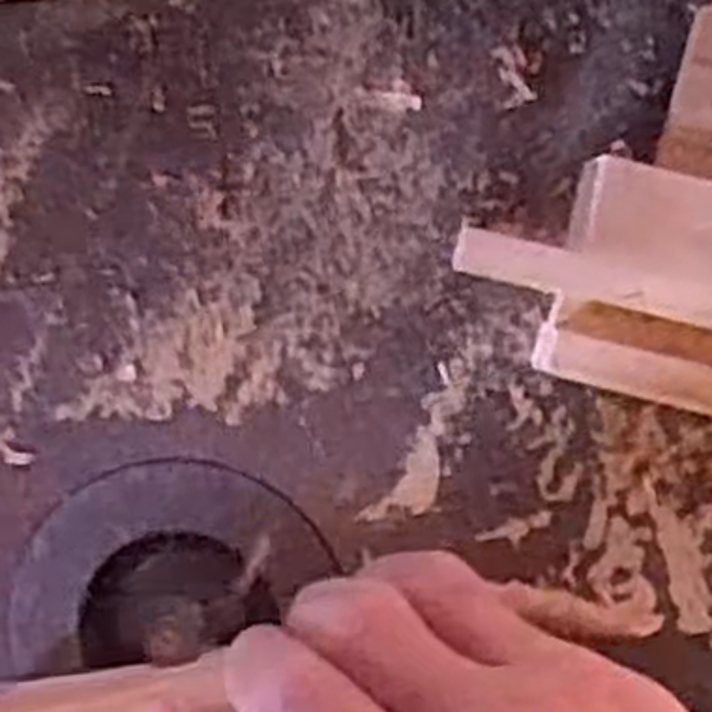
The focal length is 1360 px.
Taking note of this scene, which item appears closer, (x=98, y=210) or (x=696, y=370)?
(x=696, y=370)

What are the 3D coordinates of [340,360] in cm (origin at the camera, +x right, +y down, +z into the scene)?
(-0.4, 0.1, 34.7)

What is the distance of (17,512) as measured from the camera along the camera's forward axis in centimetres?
35.3

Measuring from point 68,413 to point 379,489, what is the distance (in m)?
0.083

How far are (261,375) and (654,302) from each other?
10.1 centimetres

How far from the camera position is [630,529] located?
348 mm

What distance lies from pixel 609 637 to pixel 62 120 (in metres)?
0.193

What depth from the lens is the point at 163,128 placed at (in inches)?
13.52

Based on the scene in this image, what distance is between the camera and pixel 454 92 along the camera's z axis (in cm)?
34.0

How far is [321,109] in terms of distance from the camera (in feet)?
1.122

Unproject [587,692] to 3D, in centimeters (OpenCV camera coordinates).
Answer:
(5.0, 7.3, 29.4)

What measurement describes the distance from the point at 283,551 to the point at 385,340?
0.199ft

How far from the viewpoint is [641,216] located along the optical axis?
0.307 metres

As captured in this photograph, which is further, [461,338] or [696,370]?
[461,338]

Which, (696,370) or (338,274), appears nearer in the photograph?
(696,370)

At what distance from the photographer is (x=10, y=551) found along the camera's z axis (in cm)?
35.4

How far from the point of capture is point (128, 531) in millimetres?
352

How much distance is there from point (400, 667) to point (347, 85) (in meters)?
0.147

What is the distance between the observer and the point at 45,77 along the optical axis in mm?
344

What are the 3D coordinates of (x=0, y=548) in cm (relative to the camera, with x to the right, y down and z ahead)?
(-9.4, 5.1, 35.4)

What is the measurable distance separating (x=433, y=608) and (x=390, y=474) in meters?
0.064
